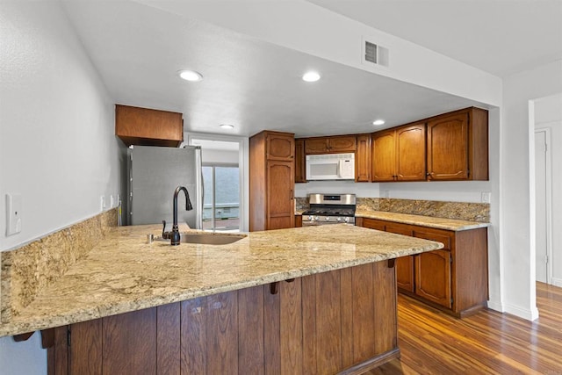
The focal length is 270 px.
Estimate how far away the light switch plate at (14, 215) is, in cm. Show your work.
Edge pixels: (13, 194), (13, 235)
Actual size ~ 11.7 cm
Size in the image = 235 - 194 = 41 px
Distance = focal length * actual size / size in the image = 270 * 11.7 / 41 = 77.0 cm
